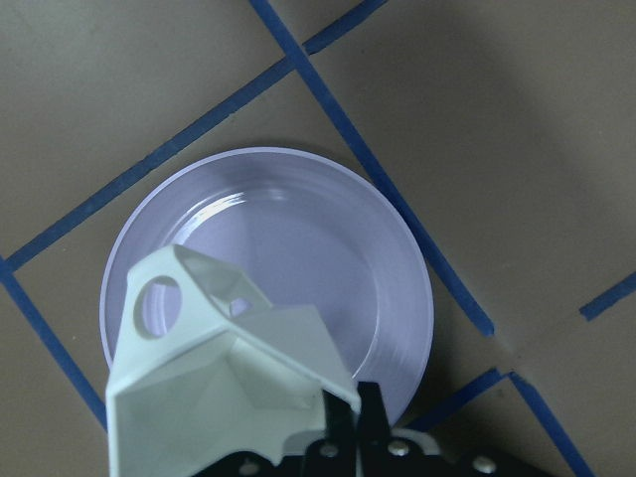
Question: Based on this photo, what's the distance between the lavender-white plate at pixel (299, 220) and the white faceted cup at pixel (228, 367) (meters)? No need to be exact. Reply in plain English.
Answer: Going straight from the lavender-white plate at pixel (299, 220) to the white faceted cup at pixel (228, 367) covers 0.11 m.

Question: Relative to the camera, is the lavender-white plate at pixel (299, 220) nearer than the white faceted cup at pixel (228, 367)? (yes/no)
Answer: no

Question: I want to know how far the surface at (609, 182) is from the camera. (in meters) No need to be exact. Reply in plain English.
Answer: The surface at (609, 182) sits 0.29 m from the camera.

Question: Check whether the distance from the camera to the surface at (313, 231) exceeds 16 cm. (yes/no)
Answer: yes

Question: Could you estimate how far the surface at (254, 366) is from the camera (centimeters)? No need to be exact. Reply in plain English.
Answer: From the lens, the surface at (254, 366) is about 20 cm away.

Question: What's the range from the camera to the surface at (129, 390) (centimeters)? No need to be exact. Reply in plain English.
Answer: The range from the camera to the surface at (129, 390) is 17 cm.

